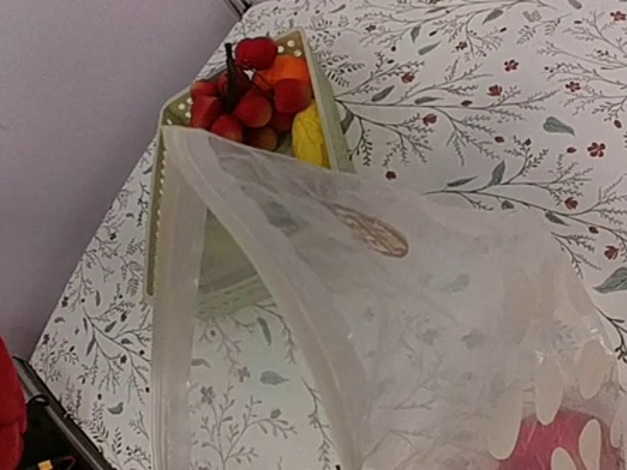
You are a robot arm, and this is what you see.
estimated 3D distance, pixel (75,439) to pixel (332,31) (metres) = 0.63
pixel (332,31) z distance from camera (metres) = 0.63
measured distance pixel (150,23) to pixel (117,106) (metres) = 0.15
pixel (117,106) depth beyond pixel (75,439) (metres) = 0.22
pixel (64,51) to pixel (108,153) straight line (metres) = 0.18
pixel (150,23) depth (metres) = 0.72
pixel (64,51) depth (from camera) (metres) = 0.62
